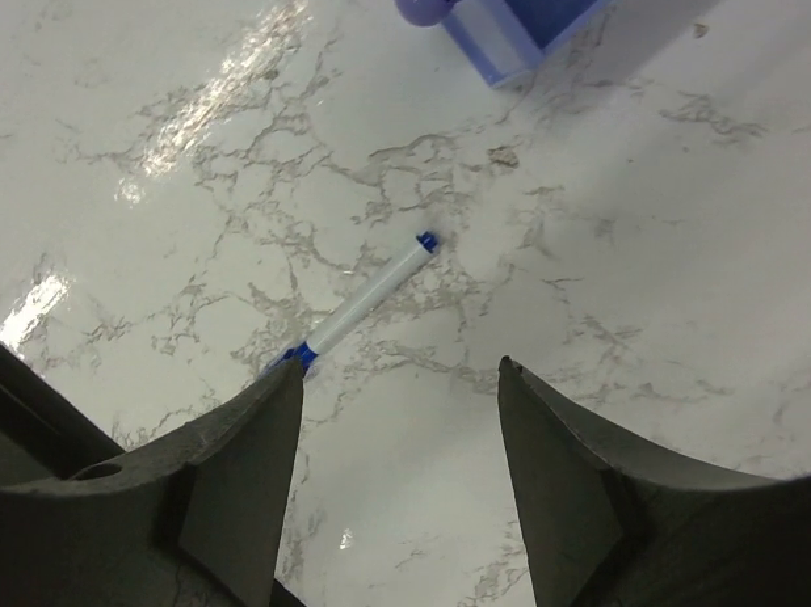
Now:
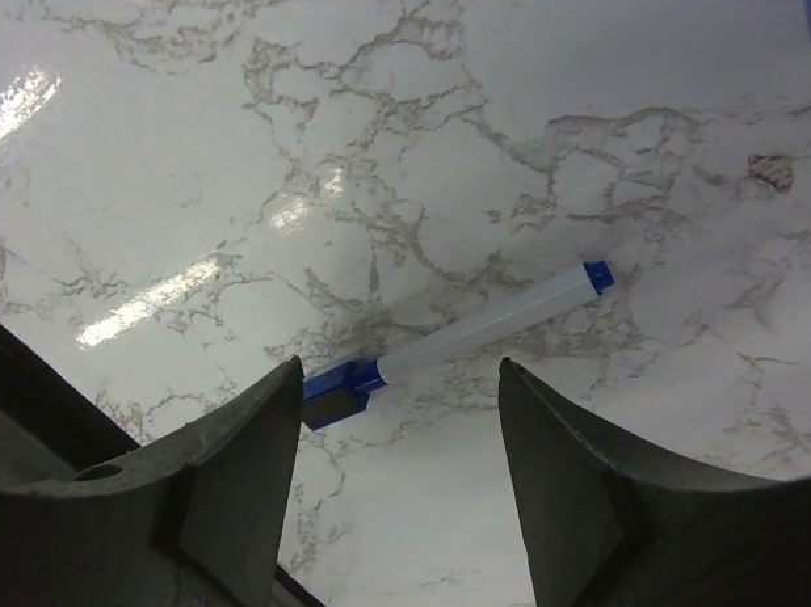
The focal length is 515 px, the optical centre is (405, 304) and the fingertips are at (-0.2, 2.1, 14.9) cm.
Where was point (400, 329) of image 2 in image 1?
[319, 314]
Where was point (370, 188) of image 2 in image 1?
[278, 218]
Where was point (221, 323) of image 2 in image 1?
[198, 339]
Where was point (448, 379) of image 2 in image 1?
[361, 348]
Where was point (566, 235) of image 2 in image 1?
[403, 222]
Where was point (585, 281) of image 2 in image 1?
[420, 247]
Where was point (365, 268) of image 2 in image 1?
[286, 273]
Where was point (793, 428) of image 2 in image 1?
[606, 330]
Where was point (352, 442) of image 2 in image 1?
[307, 423]
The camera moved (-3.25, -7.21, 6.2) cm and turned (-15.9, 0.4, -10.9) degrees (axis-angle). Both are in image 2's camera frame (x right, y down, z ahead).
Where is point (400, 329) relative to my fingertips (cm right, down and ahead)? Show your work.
In image 1: (319, 314)
Lens distortion: small
Corrected for the turn = (319, 314) rotated by (15.9, -0.4, 10.9) degrees = (326, 151)
Parallax in y = 151 − 329 = -178 px
Pixels from centre = 151 − 304 = -153 px
Depth = (focal length × move down − pixels from centre × move ahead) ÷ parallax = (515 × (-7.21) − (-153) × 6.2) ÷ (-178) = (-3713.15 − (-948.6)) ÷ (-178) = -2764.55 ÷ (-178) = 15.5 cm
Right of the camera = (x − centre x) × depth ÷ focal length = (400 − 405) × 15.5 ÷ 515 = -0.2 cm
Down from the camera = (y − centre y) × depth ÷ focal length = (329 − 304) × 15.5 ÷ 515 = 0.8 cm
From the fingertips = (right, down, depth) − fingertips = (-0.2, 0.8, 15.5) − (-0.2, 2.1, 14.9) = (0.0, -1.3, 0.6) cm
Between the fingers? maybe
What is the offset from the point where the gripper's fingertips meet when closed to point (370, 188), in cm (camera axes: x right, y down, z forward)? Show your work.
In image 1: (278, 218)
Lens distortion: small
Corrected for the turn = (278, 218) rotated by (15.9, -0.4, 10.9) degrees = (296, 34)
Parallax in y = 34 − 188 = -154 px
Pixels from centre = 34 − 304 = -270 px
Depth = (focal length × move down − pixels from centre × move ahead) ÷ parallax = (515 × (-7.21) − (-270) × 6.2) ÷ (-154) = (-3713.15 − (-1674)) ÷ (-154) = -2039.15 ÷ (-154) = 13.2 cm
Right of the camera = (x − centre x) × depth ÷ focal length = (370 − 405) × 13.2 ÷ 515 = -0.9 cm
Down from the camera = (y − centre y) × depth ÷ focal length = (188 − 304) × 13.2 ÷ 515 = -3.0 cm
From the fingertips = (right, down, depth) − fingertips = (-0.9, -3.0, 13.2) − (-0.2, 2.1, 14.9) = (-0.7, -5.1, -1.7) cm
Between the fingers? no
